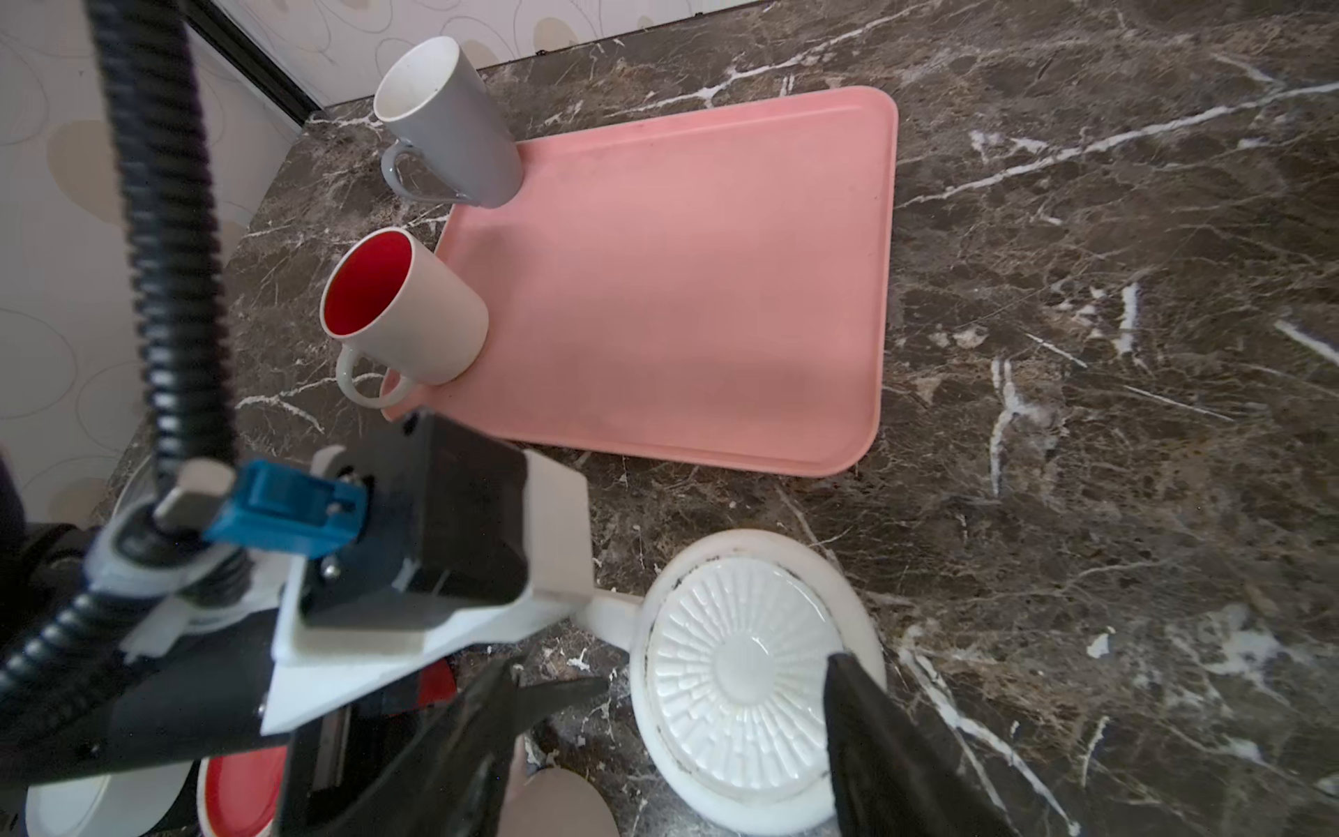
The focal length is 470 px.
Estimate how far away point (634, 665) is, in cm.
17.3
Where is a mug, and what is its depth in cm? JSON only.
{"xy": [434, 106], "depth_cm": 34.3}
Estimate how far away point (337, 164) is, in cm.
58.0
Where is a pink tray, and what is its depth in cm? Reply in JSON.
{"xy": [676, 271], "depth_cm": 34.1}
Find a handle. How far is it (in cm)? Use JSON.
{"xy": [351, 356], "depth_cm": 32.4}
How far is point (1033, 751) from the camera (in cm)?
19.6
